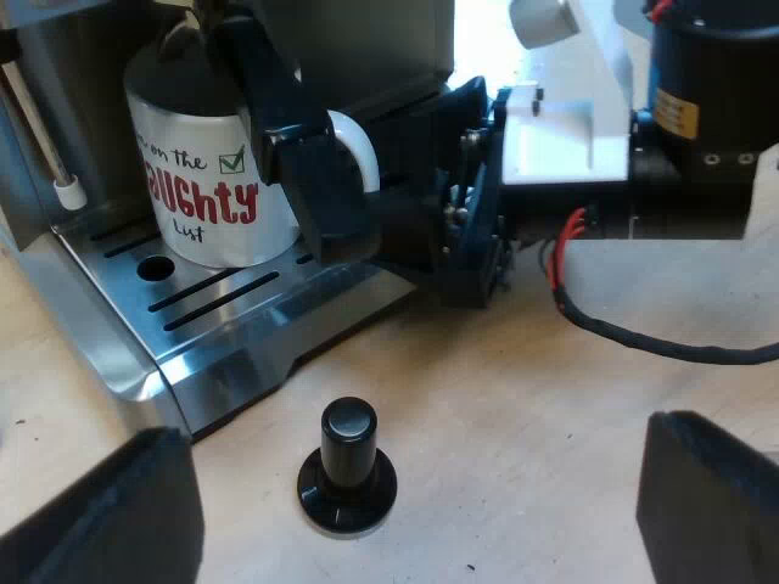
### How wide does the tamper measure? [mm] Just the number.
46

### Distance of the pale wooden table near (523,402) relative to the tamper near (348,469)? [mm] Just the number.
127

